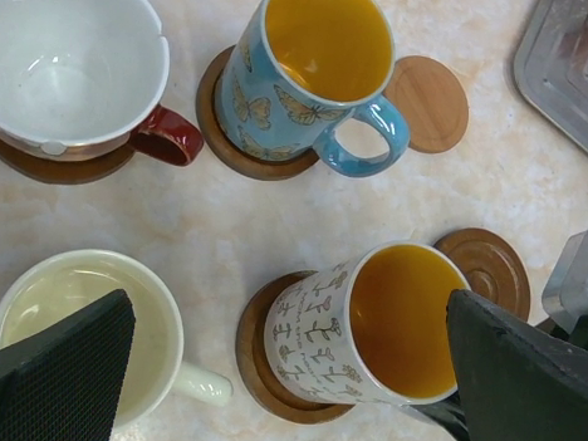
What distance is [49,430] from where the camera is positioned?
96 millimetres

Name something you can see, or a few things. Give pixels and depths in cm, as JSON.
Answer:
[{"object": "dark coaster", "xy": [265, 368], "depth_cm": 37.3}]

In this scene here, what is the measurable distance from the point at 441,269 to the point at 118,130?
0.634ft

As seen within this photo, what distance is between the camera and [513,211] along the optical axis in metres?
0.506

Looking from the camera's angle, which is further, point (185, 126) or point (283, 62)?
point (283, 62)

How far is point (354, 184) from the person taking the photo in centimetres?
44.5

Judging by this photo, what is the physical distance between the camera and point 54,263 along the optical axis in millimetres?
265

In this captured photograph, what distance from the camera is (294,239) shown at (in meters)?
0.415

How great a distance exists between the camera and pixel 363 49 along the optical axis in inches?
13.40

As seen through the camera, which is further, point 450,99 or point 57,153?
point 450,99

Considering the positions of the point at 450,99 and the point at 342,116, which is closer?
the point at 342,116

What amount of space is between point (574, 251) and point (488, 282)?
10.69 inches

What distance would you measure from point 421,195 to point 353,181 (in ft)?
0.217

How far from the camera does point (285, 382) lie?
1.182ft

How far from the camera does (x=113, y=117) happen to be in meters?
0.331

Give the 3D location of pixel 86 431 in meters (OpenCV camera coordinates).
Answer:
(-0.044, 0.045, 0.113)

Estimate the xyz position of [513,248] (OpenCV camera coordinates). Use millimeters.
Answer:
(201, 25, 497)

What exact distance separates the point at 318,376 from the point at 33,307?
17.9cm
